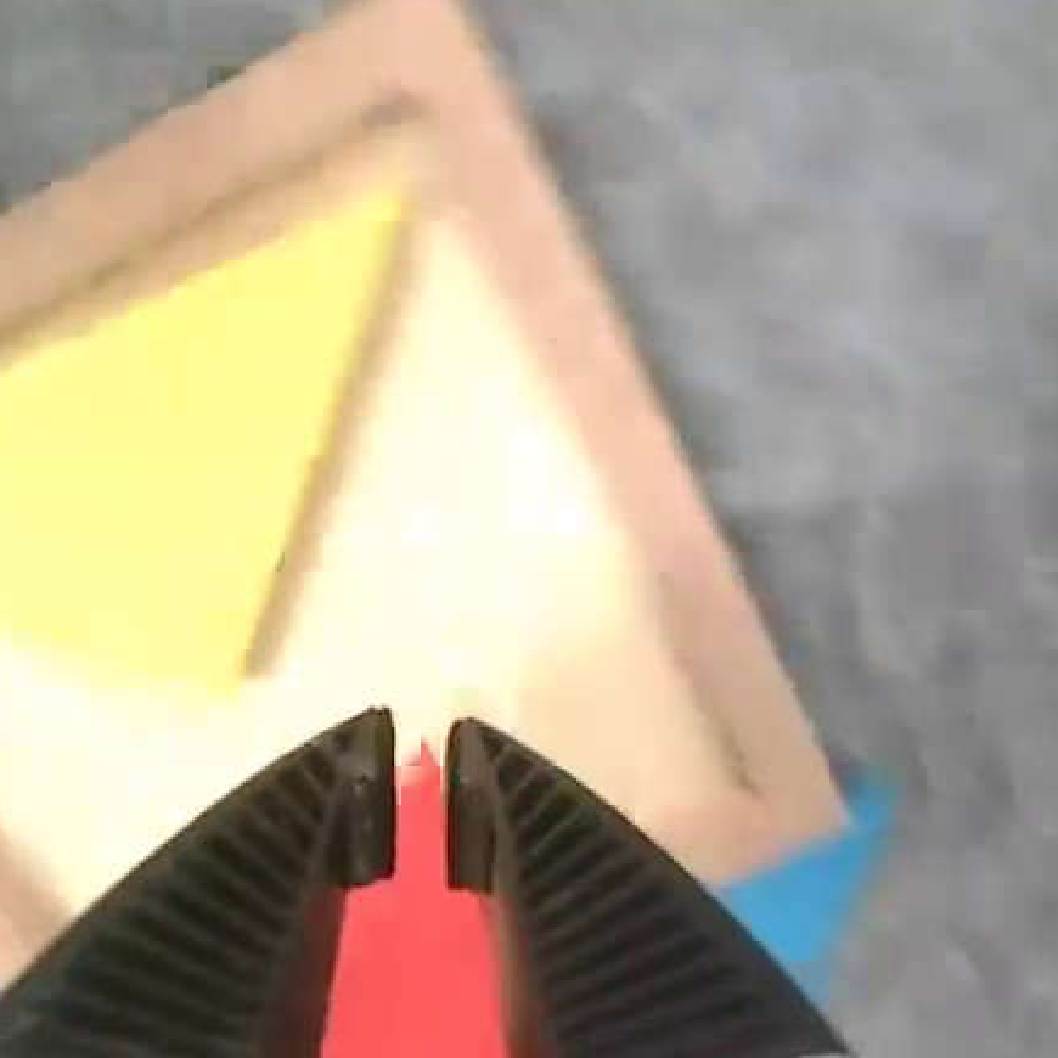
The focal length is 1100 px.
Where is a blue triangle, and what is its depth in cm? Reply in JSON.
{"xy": [811, 888], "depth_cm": 16.4}
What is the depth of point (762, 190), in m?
0.14
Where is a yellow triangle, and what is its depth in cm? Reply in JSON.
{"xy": [103, 499], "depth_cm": 13.6}
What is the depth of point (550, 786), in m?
0.12
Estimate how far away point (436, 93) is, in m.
0.12
